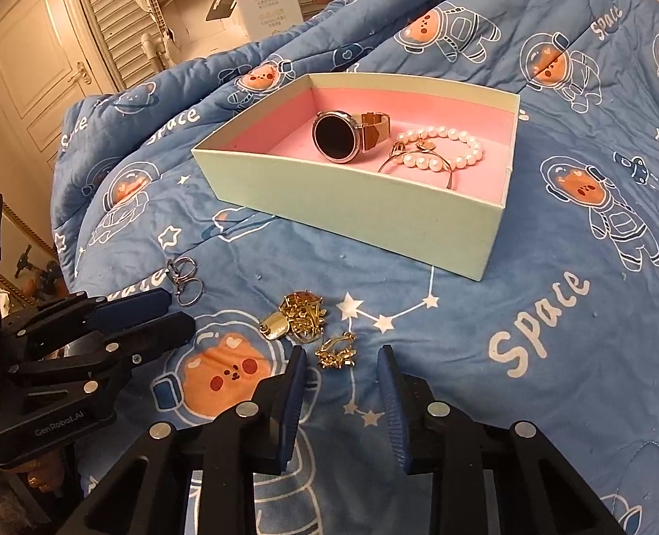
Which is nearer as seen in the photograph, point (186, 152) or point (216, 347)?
point (216, 347)

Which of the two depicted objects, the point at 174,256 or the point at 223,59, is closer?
the point at 174,256

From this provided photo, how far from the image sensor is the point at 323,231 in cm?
17.3

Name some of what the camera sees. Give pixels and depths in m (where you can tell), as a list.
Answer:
- round watch (337,134): 0.199 m
- pale green box (356,208): 0.143 m
- blue blanket (509,275): 0.129 m
- white pearl bracelet (435,164)

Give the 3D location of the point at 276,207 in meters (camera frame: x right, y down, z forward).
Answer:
(-0.033, -0.038, 0.182)

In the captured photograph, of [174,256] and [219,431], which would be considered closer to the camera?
[219,431]

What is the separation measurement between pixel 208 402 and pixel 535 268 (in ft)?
0.58

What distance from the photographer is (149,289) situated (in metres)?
0.17

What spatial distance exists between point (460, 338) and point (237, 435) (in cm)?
9.8

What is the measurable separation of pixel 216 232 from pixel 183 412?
122 millimetres

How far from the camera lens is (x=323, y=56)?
0.912ft

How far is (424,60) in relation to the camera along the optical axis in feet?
0.82

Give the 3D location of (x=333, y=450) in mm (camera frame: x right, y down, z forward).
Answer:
(1, 71, 99)

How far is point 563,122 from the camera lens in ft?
0.66

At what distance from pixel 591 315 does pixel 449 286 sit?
8.1 cm

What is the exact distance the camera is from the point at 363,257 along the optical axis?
0.16 m

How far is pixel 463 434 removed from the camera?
0.202ft

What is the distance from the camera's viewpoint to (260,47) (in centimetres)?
29.5
